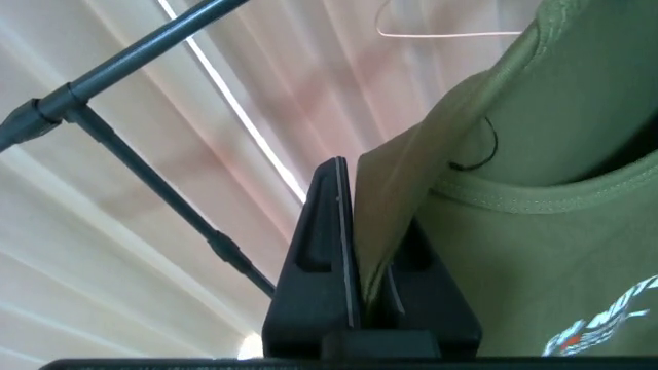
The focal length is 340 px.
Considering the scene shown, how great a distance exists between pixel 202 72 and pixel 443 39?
1.673 feet

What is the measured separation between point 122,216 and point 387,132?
0.71 metres

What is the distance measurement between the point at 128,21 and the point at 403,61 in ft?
1.77

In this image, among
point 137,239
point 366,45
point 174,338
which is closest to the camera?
point 366,45

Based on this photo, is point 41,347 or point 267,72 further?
point 41,347

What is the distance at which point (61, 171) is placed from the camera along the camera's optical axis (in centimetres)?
74.1

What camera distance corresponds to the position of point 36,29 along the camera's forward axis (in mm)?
578

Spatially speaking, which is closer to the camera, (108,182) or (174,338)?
(108,182)

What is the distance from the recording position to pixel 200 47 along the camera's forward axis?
636mm

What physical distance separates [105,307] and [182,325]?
266 millimetres

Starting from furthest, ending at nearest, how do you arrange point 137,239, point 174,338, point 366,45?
point 174,338
point 137,239
point 366,45

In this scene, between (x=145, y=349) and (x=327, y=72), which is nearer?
(x=327, y=72)

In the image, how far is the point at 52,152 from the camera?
2.358ft

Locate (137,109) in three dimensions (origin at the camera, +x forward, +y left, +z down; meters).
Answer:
(0.692, 0.394, -0.160)

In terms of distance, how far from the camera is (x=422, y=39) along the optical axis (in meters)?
0.70

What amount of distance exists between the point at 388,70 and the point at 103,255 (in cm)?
90.8

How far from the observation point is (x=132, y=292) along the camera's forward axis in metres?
1.04

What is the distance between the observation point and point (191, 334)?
123.6cm

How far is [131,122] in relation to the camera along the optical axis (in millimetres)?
699

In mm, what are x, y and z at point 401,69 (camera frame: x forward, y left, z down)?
(725, -170, -255)

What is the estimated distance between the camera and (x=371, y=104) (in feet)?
2.51

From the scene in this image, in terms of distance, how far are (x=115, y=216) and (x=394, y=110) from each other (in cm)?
75.7

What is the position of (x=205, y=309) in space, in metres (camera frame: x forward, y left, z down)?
(1.152, 0.417, 0.438)
